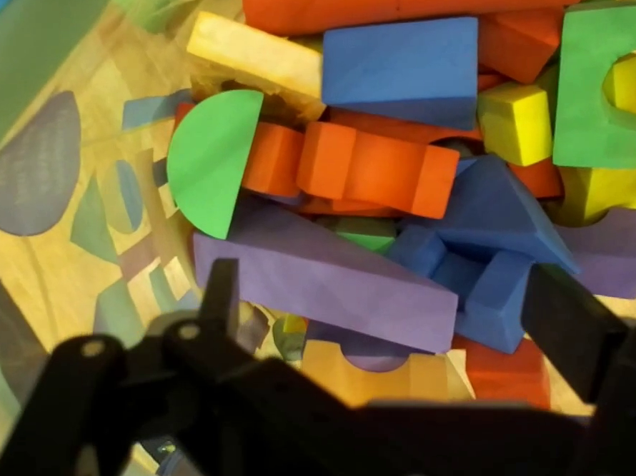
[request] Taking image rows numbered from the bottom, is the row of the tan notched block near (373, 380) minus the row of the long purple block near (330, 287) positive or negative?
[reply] negative
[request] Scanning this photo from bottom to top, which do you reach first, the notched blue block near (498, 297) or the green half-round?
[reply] the notched blue block
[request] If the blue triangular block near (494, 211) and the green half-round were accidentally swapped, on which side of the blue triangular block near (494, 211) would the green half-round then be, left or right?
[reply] right
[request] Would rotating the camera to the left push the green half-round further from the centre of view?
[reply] no
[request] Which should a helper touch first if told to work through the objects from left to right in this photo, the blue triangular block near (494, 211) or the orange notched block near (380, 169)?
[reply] the orange notched block
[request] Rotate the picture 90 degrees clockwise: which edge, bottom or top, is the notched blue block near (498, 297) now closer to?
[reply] bottom
